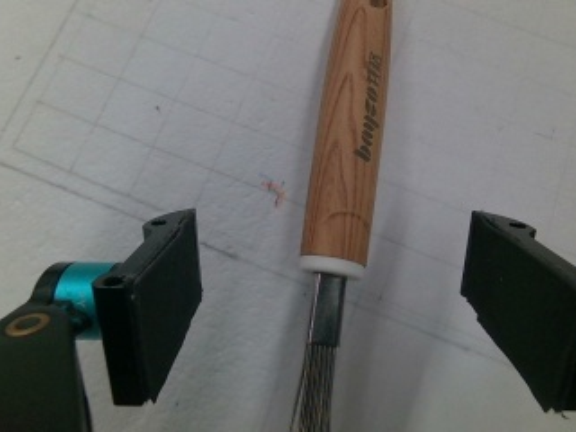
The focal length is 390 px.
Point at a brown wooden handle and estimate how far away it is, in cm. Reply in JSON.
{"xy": [353, 103], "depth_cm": 12.2}
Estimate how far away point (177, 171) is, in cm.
14.0
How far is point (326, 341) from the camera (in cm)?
11.2
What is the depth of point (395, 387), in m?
0.127
